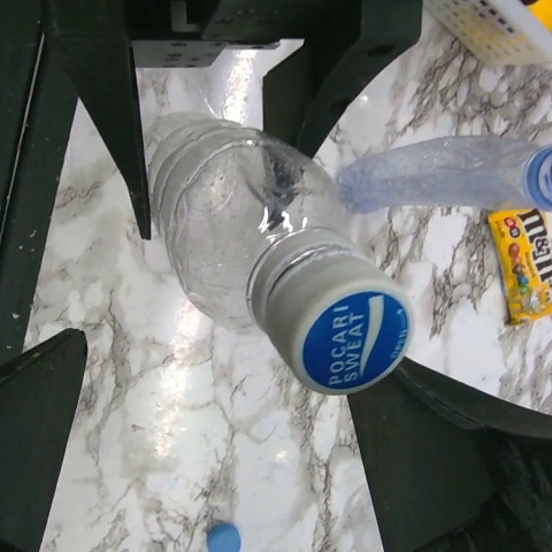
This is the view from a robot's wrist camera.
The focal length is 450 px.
- Lowering the maximum range of a depth filter until one of the candy packet at (528, 262) or the blue-topped cap at (336, 334) is dropped, which goes first?
1: the candy packet
2: the blue-topped cap
- 1
- Would the lens need a shorter focus distance for the blue-topped cap at (336, 334) than for the candy packet at (528, 262)?
1: yes
2: no
- 1
- Suppose the candy packet at (528, 262) is pushed on its left side, camera view. Does it slide toward the blue-topped cap at (336, 334)?
1: yes
2: no
- 2
